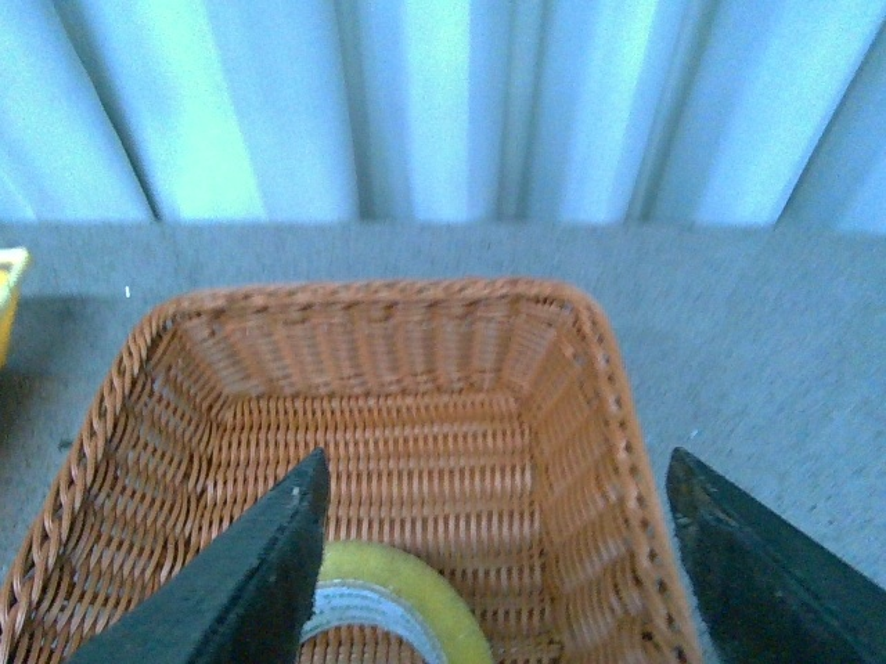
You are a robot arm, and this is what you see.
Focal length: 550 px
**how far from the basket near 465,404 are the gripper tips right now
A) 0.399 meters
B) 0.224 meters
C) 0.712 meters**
B)

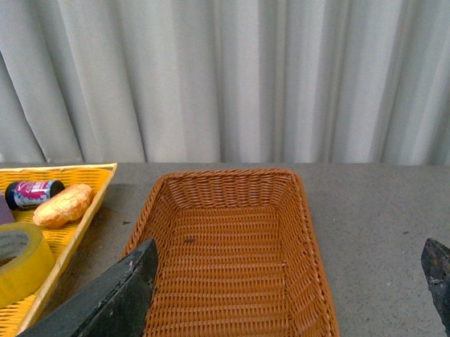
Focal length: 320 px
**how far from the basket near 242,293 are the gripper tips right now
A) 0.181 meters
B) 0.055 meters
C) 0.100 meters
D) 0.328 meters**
D)

